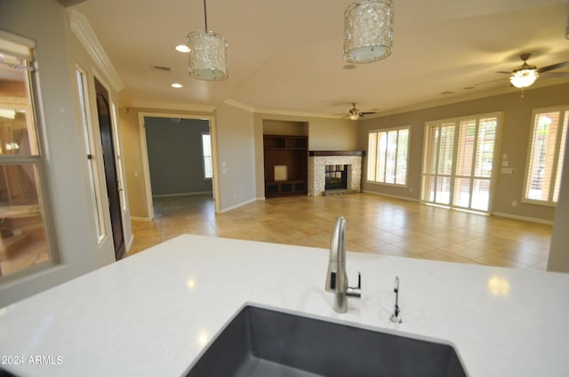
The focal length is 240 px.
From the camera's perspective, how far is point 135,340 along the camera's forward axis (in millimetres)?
707

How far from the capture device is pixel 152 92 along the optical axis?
431cm

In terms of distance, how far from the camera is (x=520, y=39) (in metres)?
2.87

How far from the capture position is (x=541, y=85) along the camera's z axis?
14.5 feet

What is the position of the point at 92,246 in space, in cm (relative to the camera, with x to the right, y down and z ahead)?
(-164, 50, 202)

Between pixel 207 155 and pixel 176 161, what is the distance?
1.07 meters

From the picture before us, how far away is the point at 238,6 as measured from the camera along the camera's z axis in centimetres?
193

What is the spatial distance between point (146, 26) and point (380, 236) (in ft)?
13.6

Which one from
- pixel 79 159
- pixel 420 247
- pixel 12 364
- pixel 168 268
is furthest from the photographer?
pixel 420 247

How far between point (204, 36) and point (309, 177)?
6.93m

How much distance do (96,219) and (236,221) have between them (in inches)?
108

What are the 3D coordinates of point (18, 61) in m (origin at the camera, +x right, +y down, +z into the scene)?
(-1.75, -0.83, 1.56)

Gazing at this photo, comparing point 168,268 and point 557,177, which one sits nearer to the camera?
point 168,268

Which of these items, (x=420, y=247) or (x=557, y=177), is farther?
(x=557, y=177)

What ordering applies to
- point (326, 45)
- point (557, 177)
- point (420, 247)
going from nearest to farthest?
point (326, 45)
point (420, 247)
point (557, 177)

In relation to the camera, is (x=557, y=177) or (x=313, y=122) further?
(x=313, y=122)

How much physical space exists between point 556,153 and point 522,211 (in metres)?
1.22

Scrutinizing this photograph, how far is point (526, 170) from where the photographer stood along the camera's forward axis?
4.62 metres

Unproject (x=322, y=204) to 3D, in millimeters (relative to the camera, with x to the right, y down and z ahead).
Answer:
(1047, 456, 6559)

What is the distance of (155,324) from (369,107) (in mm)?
7307

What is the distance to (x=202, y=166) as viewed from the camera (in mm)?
8547

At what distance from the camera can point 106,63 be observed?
2.91 m

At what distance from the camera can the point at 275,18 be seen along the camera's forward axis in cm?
209
